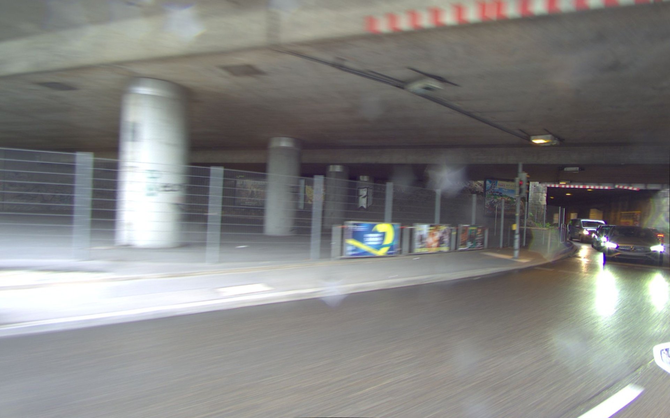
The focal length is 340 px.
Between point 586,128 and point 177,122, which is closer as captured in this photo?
point 177,122

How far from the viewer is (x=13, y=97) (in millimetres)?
12049

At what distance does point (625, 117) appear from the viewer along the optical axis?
34.5 feet

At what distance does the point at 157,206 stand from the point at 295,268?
4.24 metres

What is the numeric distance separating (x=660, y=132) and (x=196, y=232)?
1776cm

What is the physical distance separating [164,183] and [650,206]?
38891mm

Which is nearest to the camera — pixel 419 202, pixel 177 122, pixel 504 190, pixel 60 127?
pixel 177 122

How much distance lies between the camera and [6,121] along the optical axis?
16.7 metres

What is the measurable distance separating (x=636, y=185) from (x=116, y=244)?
1552 inches

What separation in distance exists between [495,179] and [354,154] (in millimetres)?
11753

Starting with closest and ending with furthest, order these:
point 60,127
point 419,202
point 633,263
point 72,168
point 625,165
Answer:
point 633,263, point 60,127, point 625,165, point 419,202, point 72,168

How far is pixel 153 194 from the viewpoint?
906 centimetres

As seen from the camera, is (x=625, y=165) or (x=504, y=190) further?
(x=504, y=190)

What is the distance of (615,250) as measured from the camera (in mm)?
13519

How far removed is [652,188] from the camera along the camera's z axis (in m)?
30.6

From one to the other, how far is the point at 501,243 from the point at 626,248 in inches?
173

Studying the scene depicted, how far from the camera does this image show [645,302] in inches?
245

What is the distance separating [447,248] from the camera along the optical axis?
12.0 metres

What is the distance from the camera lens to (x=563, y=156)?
18.2 meters

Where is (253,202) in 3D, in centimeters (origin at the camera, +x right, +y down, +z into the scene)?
(-801, -82, 3266)

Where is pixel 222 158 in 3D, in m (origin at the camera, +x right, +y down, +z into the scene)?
(-8.50, -3.73, 25.26)

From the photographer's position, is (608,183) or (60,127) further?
(608,183)

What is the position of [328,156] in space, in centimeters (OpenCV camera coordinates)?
(-58, -344, 2247)
